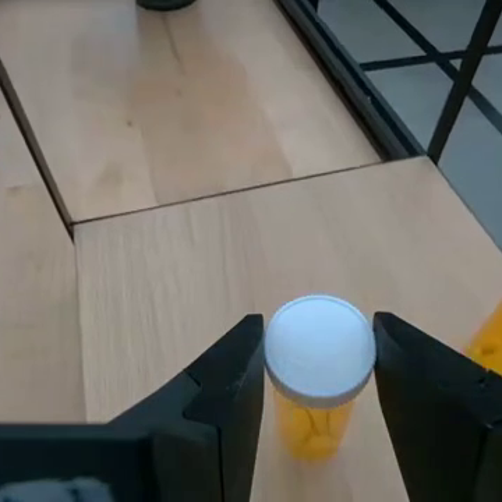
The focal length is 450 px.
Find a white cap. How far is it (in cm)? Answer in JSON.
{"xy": [318, 336], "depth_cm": 10.1}
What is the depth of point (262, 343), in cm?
9.1
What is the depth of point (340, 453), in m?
0.16
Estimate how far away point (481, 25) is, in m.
0.20
